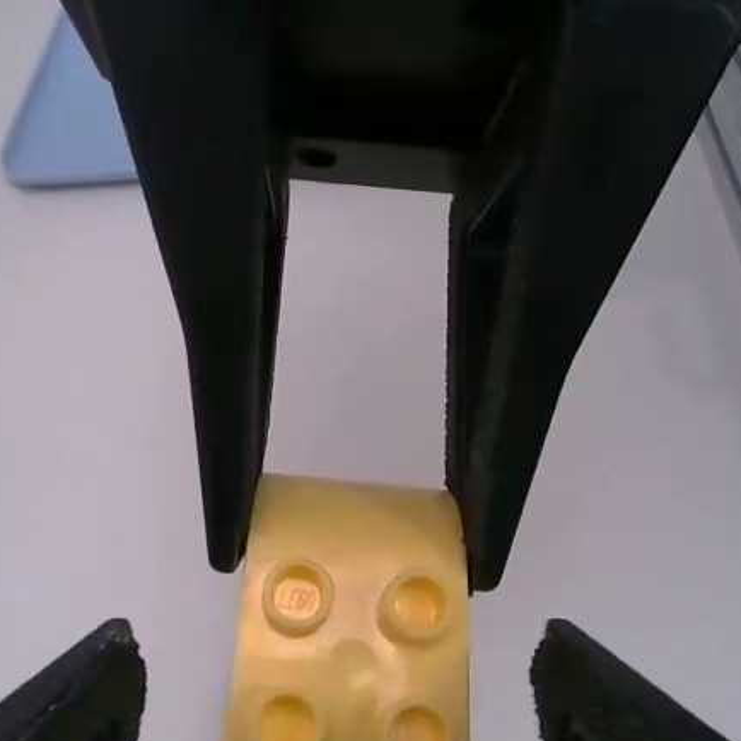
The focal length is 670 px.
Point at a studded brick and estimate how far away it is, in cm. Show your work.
Pixel: (354, 659)
Edges: (237, 633), (468, 655)
Size in the image = sqrt((468 - 237)^2 + (655 - 633)^2) = 232 px
Real size ≈ 3.0 cm
Distance from the camera = focal length * real size / size in the image = 670 * 3.0 / 232 = 8.7 cm
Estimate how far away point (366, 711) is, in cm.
8.4
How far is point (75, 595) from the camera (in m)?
0.352
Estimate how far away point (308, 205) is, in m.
0.480
